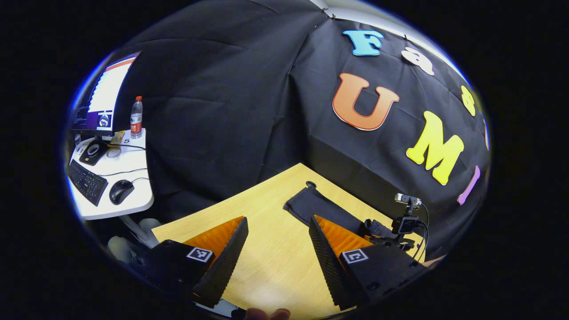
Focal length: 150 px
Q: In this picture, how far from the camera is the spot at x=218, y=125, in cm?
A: 65.5
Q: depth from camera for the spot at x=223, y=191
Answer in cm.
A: 91.8
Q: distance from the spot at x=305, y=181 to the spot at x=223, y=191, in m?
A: 0.583
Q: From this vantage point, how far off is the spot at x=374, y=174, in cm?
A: 61.3
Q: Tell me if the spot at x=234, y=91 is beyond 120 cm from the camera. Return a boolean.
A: false
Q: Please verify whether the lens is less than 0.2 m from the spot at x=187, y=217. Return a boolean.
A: false
